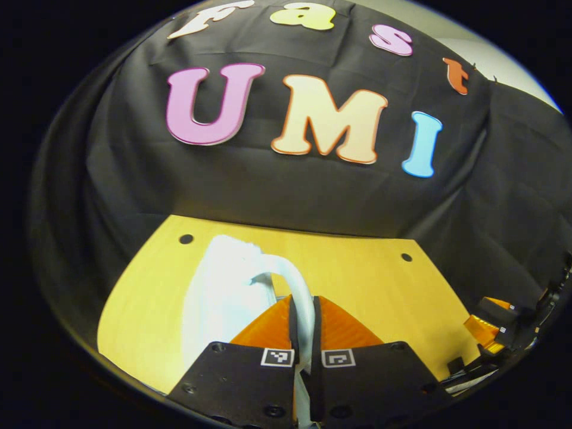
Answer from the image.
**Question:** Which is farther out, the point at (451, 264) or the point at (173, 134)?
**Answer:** the point at (451, 264)

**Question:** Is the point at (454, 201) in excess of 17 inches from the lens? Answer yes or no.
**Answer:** yes

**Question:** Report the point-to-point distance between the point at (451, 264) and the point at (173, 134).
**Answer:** roughly 50.3 inches

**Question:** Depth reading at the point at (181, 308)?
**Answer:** roughly 13.8 inches

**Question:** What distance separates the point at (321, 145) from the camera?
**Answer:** roughly 20.7 inches

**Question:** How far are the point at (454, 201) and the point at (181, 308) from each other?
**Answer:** roughly 42.6 inches

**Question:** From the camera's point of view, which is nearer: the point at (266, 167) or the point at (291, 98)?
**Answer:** the point at (291, 98)

